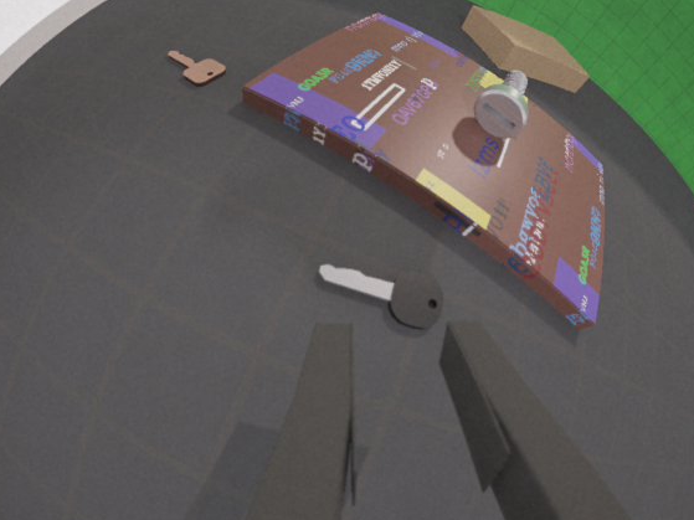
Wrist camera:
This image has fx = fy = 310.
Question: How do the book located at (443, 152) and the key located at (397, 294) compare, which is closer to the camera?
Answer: I'd say the key.

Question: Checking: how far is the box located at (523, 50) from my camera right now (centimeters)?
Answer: Somewhere near 20.0 centimeters.

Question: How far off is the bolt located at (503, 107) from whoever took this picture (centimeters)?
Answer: I'd estimate 13.8 centimeters.

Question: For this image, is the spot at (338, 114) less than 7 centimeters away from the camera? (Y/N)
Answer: N

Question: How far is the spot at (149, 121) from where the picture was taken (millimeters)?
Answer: 133 millimeters or so.

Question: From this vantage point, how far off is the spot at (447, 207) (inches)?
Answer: Somewhere near 5.2 inches.

